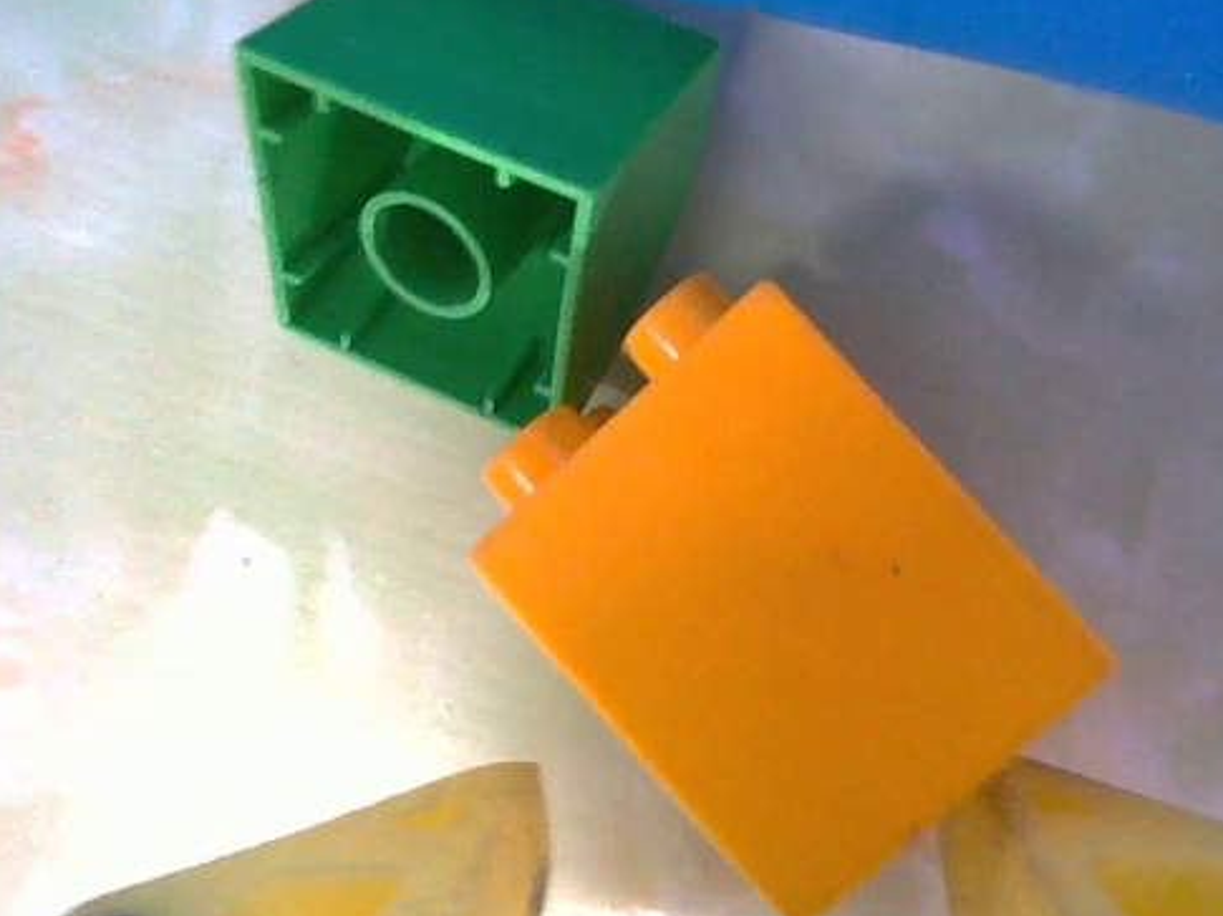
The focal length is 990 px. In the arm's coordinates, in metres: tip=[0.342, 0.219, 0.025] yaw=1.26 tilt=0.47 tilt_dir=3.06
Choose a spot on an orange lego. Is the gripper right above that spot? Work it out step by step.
Orange lego: at (745, 556)
Going straight down, the gripper lands at: (744, 803)
Gap right in the picture: about 0.003 m
Gap up in the picture: about 0.025 m
Picture right, in the arm's axes = (cos(yaw), sin(yaw)) = (cos(1.26), sin(1.26)) = (0.306, 0.952)
Picture up, in the arm's axes = (-sin(yaw), cos(yaw)) = (-0.952, 0.306)
Move = gap right * picture right + gap up * picture up = 0.003 * (0.306, 0.952) + 0.025 * (-0.952, 0.306) = (-0.023, 0.011) m
Target = tip + move = (0.342, 0.219) + (-0.023, 0.011) = (0.319, 0.230) m
Distance to move = sqrt((-0.023)^2 + 0.011^2) = 0.025 m
Lined up (within 0.02 m)? 0.025 >= 0.02, so no
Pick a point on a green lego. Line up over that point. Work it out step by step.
Green lego: at (475, 127)
Going straight down, the gripper lands at: (744, 803)
Gap right in the picture: about -0.018 m
Gap up in the picture: about 0.059 m
Picture right, in the arm's axes = (cos(yaw), sin(yaw)) = (cos(1.26), sin(1.26)) = (0.306, 0.952)
Picture up, in the arm's axes = (-sin(yaw), cos(yaw)) = (-0.952, 0.306)
Move = gap right * picture right + gap up * picture up = -0.018 * (0.306, 0.952) + 0.059 * (-0.952, 0.306) = (-0.062, 0.001) m
Target = tip + move = (0.342, 0.219) + (-0.062, 0.001) = (0.280, 0.220) m
Distance to move = sqrt((-0.062)^2 + 0.001^2) = 0.062 m
Lined up before the move (within 0.02 m)? 0.062 >= 0.02, so no
